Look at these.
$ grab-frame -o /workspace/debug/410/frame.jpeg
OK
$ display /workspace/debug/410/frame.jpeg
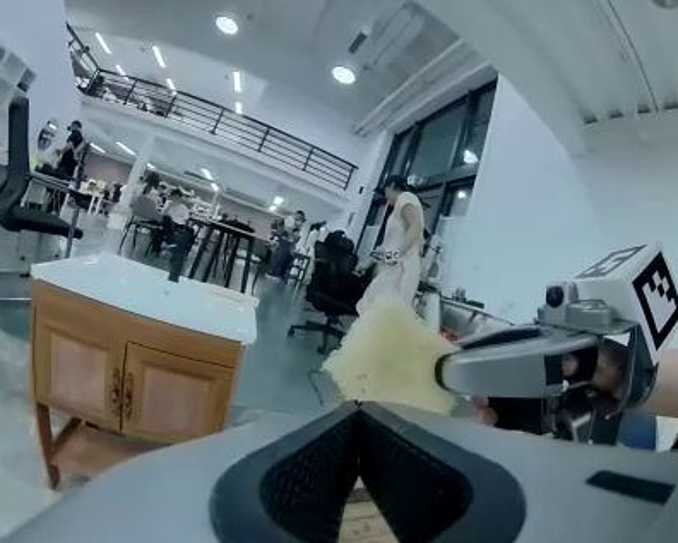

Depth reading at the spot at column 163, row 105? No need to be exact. It's 5.2 m away.
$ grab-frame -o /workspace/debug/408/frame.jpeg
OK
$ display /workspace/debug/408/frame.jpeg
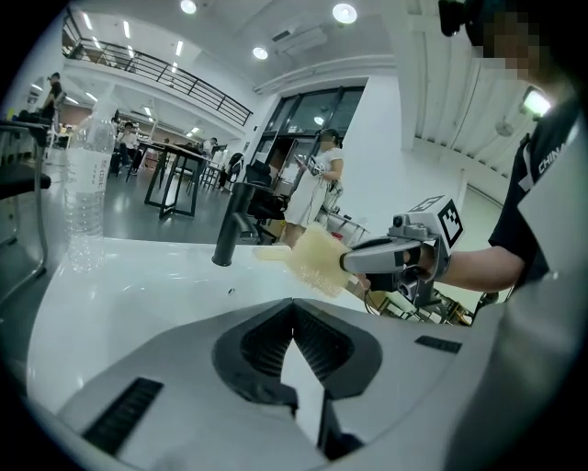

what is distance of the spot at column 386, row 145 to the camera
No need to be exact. About 2.0 m.
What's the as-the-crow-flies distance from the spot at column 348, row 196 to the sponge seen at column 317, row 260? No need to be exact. About 2.5 m.
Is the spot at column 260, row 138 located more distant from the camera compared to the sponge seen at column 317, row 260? yes
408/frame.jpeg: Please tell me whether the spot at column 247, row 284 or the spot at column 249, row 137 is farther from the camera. That's the spot at column 249, row 137.
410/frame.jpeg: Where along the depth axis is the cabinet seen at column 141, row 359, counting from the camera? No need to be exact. 0.5 m or so.
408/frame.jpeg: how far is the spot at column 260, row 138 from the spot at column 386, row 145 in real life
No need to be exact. 4.3 m
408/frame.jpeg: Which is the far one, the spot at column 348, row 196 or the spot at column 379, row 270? The spot at column 348, row 196 is further.
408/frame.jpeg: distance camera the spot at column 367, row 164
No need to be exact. I'd say 2.2 m.
